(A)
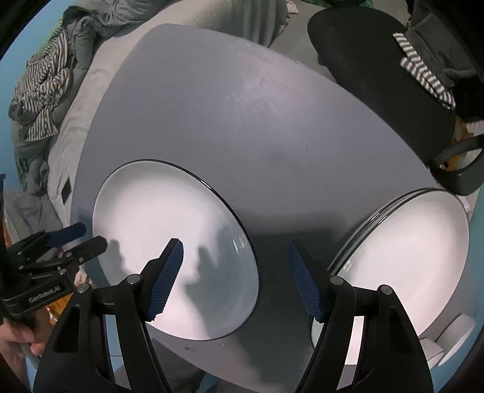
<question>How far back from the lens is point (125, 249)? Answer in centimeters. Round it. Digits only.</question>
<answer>17</answer>
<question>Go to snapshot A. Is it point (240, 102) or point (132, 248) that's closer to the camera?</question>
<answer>point (240, 102)</answer>
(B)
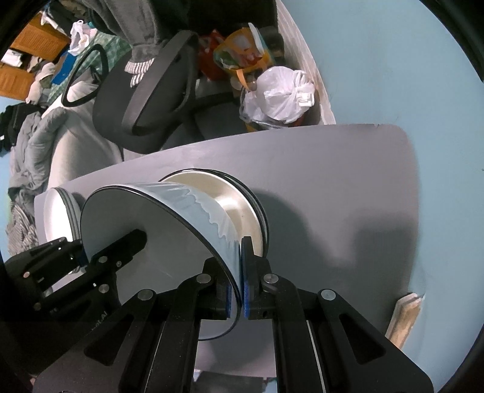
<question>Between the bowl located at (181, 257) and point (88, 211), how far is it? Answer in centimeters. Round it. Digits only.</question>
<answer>8</answer>
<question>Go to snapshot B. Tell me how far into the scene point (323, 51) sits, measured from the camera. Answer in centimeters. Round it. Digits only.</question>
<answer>33</answer>
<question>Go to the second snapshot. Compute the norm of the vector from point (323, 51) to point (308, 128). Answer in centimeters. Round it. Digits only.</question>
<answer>37</answer>
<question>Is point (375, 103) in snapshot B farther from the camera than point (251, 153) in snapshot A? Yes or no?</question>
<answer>Yes.</answer>
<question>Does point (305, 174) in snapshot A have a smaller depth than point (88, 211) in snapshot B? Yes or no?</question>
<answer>No.</answer>
